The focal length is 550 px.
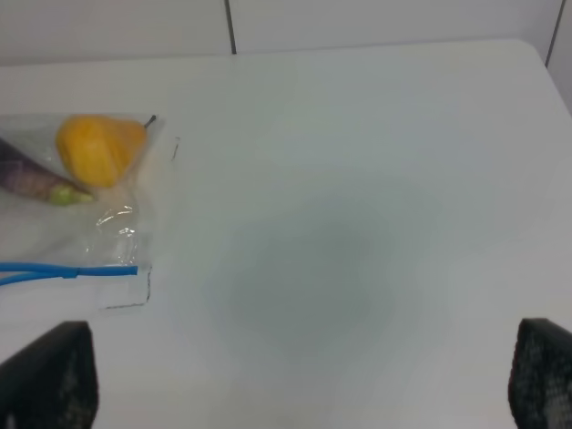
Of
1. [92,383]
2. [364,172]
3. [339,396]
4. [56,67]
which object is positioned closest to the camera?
[92,383]

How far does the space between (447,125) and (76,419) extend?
0.526 meters

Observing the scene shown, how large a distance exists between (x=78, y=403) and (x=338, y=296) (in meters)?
0.332

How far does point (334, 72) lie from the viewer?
26.14 inches

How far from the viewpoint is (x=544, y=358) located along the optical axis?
10.5 cm

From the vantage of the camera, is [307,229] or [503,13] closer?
[307,229]

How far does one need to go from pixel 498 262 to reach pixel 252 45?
1.452ft

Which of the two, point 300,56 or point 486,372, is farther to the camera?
point 300,56

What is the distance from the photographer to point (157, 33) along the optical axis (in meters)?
0.723

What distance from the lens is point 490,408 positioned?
0.362 metres

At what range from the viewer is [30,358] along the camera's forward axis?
0.098 m

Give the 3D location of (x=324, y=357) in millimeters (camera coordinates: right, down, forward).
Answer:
(28, 103, 396)

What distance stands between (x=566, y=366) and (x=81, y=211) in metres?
0.493

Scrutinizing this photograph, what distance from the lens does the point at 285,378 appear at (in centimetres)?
38.7

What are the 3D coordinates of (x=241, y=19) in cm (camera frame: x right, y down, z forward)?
(-5.6, -24.7, 70.3)

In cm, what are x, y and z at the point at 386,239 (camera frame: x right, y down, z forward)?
(8.6, 2.1, 46.9)

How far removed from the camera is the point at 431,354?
39.0 centimetres

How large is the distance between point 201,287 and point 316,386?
0.128m

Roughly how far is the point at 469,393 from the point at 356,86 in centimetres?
38.3

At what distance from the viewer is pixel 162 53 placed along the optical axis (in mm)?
743

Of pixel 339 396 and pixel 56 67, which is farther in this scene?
pixel 56 67

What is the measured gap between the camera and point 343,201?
506 millimetres

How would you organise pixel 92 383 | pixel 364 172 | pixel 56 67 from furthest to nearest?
1. pixel 56 67
2. pixel 364 172
3. pixel 92 383
